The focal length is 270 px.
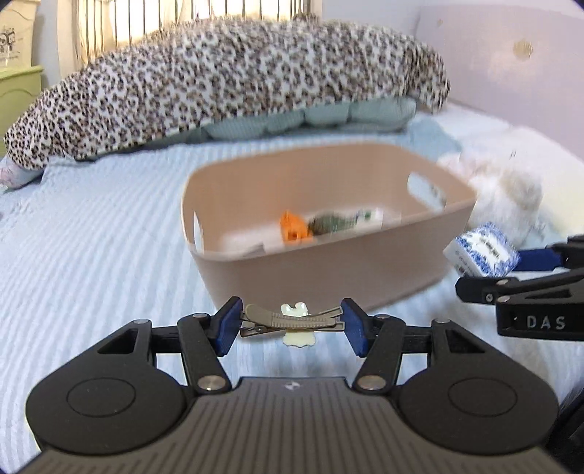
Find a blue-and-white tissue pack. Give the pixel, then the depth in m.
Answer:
[481,253], 0.156 m

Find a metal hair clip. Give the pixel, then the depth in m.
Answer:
(292,318), 0.138 m

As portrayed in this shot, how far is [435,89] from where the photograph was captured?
2.345 ft

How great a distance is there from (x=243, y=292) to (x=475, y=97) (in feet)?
3.893

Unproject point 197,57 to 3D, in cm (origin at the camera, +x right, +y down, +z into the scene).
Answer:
(-25.0, -47.1, 56.9)

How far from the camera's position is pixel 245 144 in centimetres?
68.1

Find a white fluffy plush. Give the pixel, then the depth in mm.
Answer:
[511, 190], 303 mm

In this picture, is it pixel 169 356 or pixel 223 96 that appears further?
pixel 223 96

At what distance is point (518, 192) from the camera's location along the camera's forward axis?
11.50 inches

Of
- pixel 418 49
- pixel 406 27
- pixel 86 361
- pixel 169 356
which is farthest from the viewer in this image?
pixel 406 27

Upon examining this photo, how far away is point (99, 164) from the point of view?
23.94 inches

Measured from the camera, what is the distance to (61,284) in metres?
0.270

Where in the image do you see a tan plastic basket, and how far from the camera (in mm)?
[329,266], 194 mm

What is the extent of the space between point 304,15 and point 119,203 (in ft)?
4.267

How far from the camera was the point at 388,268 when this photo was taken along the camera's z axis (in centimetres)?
22.3

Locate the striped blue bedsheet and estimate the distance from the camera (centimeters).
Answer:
(91, 233), 36.1 centimeters

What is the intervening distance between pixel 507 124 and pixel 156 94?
1.128m

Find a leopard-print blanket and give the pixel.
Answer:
[226,84]

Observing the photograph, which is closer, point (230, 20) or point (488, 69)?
point (230, 20)

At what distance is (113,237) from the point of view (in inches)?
14.00

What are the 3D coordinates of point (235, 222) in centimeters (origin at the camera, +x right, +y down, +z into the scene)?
(-7.7, -2.1, 36.3)

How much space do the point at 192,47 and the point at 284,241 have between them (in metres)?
0.615

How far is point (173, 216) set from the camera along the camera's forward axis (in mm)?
407
